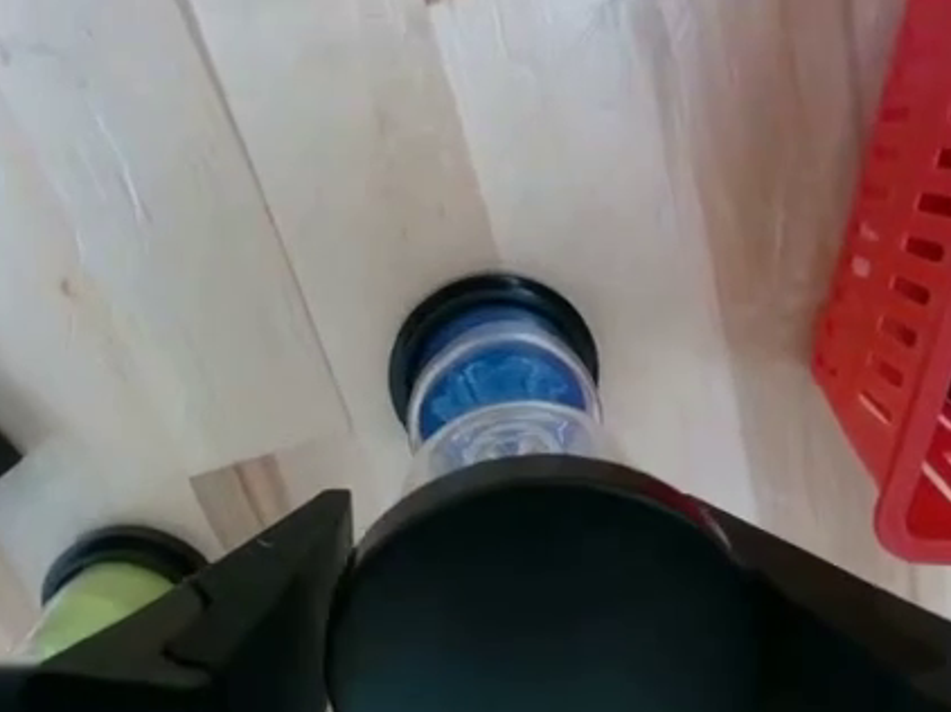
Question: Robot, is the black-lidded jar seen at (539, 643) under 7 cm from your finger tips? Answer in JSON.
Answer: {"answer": true}

